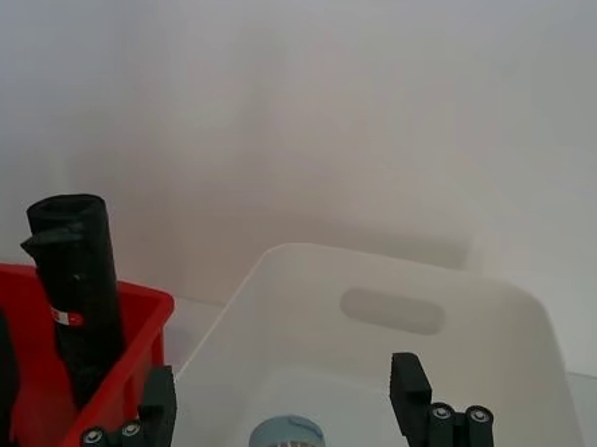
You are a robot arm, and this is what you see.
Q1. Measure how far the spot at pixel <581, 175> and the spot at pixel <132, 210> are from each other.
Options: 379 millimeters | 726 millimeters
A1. 379 millimeters

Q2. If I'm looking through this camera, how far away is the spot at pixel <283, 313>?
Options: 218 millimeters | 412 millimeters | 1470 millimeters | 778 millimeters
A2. 412 millimeters

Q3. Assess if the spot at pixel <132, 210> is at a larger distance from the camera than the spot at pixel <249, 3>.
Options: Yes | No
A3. Yes

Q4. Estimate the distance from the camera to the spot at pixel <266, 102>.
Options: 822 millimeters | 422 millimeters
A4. 422 millimeters

